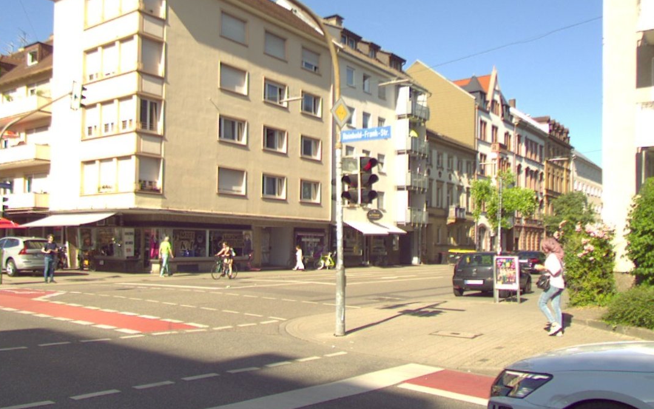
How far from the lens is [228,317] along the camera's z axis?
13.3 m

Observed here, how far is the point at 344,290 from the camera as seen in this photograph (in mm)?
22077

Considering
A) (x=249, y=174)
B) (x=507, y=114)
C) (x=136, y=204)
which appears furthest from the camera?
(x=507, y=114)

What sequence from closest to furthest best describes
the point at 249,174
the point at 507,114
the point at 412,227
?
the point at 249,174 < the point at 412,227 < the point at 507,114

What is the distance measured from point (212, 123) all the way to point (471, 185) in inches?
1201

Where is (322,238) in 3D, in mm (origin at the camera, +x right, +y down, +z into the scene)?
(-333, 2139, 39729)

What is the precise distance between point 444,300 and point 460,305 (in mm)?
2634

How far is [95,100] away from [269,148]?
451 inches

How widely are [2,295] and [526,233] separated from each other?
2655 inches

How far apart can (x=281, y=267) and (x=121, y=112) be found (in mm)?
13844

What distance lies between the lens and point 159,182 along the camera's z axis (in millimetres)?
28687

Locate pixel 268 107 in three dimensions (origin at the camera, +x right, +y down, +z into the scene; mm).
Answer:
(-3497, -5561, 35641)

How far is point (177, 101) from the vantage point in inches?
1167

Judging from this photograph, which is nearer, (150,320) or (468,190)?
(150,320)

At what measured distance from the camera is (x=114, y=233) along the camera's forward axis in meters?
28.9

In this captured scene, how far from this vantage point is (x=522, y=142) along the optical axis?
75.4 metres

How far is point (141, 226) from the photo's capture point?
1156 inches

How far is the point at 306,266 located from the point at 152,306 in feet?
74.0

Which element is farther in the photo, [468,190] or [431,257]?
[468,190]

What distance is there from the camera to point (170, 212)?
29.0 m

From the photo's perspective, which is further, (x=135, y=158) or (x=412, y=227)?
(x=412, y=227)

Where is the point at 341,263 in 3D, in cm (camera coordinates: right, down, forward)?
(95, 382, 4089)

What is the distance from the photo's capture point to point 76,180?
1177 inches
